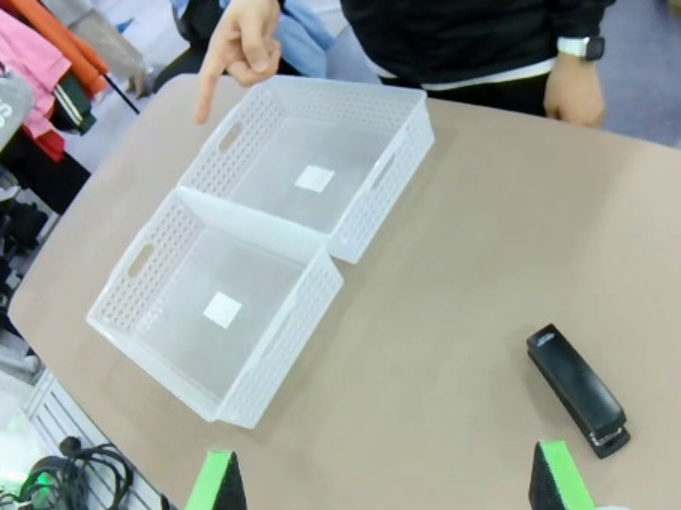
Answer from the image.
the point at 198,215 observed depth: 74.4 cm
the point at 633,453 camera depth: 38.1 cm
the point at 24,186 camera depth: 188.0 cm
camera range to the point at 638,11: 188.3 cm
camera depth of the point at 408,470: 46.1 cm
